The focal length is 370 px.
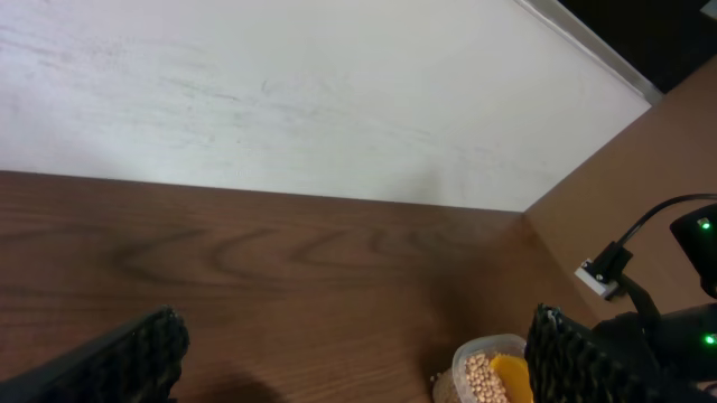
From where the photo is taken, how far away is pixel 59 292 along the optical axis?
31.0 centimetres

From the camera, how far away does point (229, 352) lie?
352 mm

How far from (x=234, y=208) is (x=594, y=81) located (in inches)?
23.61

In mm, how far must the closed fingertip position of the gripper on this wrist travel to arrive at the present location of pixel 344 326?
369

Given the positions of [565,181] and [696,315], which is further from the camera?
[565,181]

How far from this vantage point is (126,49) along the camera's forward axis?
0.295 m

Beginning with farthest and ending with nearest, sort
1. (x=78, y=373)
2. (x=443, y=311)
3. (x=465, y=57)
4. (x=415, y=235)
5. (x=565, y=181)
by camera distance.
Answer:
(x=565, y=181)
(x=415, y=235)
(x=443, y=311)
(x=465, y=57)
(x=78, y=373)

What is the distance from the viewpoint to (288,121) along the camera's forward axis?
42.2cm

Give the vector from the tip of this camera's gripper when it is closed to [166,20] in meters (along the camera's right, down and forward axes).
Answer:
(-0.156, -0.180, 0.194)

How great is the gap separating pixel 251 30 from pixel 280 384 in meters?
0.337

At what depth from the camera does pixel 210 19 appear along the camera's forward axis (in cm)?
30.3

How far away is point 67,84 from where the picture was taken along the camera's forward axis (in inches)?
11.83

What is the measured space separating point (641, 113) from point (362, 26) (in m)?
0.691

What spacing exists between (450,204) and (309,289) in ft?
1.362

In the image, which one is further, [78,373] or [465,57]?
[465,57]

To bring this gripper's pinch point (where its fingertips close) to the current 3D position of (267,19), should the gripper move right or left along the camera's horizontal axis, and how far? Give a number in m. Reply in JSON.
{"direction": "left", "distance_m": 0.083}

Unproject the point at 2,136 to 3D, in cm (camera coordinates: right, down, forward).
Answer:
(-31.3, -5.8, 31.5)

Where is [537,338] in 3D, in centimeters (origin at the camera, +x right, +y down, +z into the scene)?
(4.7, 3.7, 9.7)

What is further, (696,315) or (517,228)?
(517,228)

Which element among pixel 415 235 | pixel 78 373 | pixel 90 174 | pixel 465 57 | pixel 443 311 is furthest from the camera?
pixel 415 235

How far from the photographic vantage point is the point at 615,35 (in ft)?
1.935

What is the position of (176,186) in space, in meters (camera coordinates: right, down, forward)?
(-0.224, -0.019, 0.439)

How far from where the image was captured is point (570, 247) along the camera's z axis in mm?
845

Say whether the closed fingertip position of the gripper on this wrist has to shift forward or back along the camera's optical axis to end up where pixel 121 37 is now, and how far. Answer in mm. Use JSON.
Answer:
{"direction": "forward", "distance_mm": 192}

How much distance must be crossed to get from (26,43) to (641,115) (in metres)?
0.957

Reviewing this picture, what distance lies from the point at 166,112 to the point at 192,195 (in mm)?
121

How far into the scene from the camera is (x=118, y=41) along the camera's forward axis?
289 millimetres
